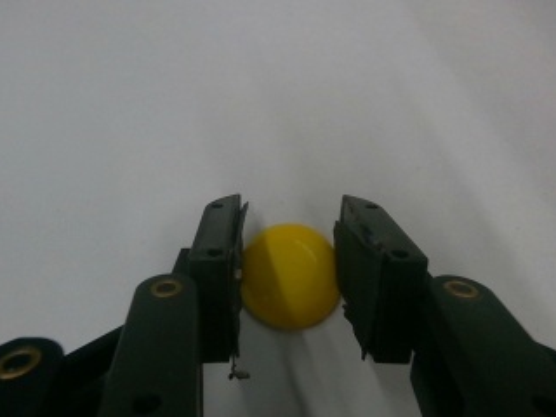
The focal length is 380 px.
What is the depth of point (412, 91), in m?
0.137
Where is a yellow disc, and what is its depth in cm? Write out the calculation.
Location: (291, 296)
Edge pixels: (291, 225), (291, 329)
Size in pixels = 329 − 225 = 104 px
Physical size ≈ 2.5 cm
Distance = focal length × physical size ÷ size in pixels = 380 × 2.5 ÷ 104 = 9.1 cm
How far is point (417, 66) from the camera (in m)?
0.142
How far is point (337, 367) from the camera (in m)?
0.099
